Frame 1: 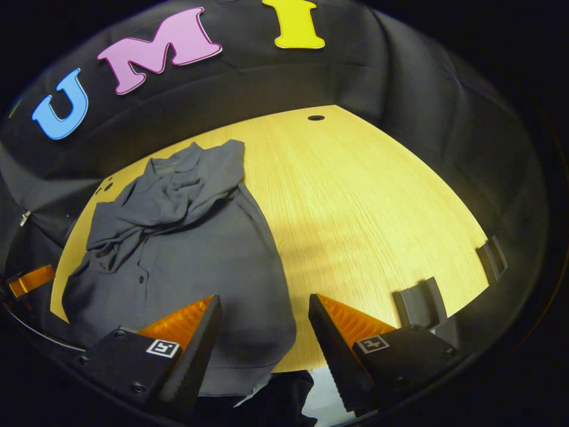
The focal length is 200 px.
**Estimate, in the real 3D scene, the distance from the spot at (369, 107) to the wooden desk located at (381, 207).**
56.8 cm

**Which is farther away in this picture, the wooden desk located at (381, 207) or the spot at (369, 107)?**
the spot at (369, 107)

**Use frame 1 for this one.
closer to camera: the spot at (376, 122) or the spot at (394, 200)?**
the spot at (394, 200)

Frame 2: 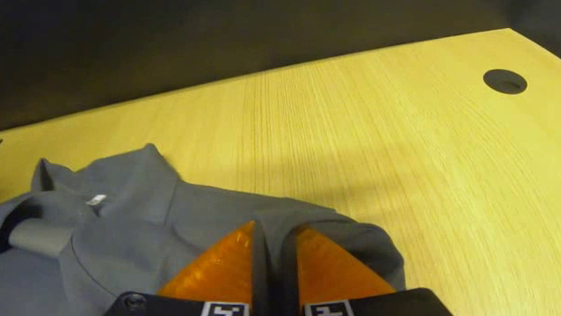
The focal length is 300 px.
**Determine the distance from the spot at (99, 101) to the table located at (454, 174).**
44.6 cm

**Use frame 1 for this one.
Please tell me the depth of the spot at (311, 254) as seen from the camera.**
23.4 cm

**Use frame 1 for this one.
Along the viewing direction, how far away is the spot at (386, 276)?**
19.7 cm

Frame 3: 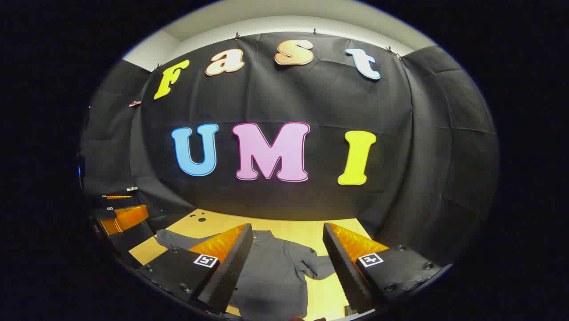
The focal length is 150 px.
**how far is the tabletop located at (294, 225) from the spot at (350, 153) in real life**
52.3 cm

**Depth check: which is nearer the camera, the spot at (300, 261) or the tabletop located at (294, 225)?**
the spot at (300, 261)

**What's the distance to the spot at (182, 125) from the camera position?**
58.4 cm

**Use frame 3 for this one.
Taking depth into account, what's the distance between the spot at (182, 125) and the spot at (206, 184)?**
40.4 cm

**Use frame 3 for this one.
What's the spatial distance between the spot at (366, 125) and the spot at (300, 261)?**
72.5 cm

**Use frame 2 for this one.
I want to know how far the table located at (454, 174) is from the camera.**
19.1 cm

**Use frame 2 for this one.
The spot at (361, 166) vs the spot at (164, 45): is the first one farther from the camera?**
no

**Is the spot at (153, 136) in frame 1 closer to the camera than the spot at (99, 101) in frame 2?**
no

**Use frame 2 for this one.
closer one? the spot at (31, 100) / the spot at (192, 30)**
the spot at (192, 30)

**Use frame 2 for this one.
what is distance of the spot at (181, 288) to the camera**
9.1 cm

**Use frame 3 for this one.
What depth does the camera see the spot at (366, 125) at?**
56.5 cm

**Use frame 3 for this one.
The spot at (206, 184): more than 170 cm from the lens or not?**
no

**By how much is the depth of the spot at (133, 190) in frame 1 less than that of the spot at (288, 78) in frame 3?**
8.5 cm

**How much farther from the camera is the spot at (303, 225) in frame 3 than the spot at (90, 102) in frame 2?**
36.3 cm

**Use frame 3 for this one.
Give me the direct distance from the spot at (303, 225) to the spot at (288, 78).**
84.9 cm

